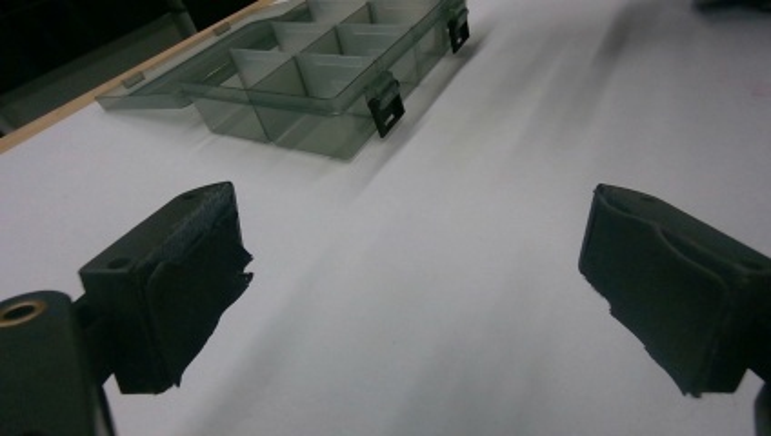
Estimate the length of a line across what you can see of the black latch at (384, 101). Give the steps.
Real span ≈ 3.3 cm
Endpoints: (380, 76), (390, 130)
Span in pixels = √((390 - 380)² + (130 - 76)²) = 55 px
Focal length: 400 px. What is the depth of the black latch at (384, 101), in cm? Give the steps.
Distance = focal length · real span / span in pixels = 400 · 3.3 / 55 = 24.0 cm
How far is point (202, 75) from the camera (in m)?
0.271
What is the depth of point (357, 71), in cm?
24.2
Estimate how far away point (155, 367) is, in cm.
6.7
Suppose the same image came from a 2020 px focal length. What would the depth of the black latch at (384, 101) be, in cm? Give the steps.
Distance = focal length · real span / span in pixels = 2020 · 3.3 / 55 = 121.2 cm
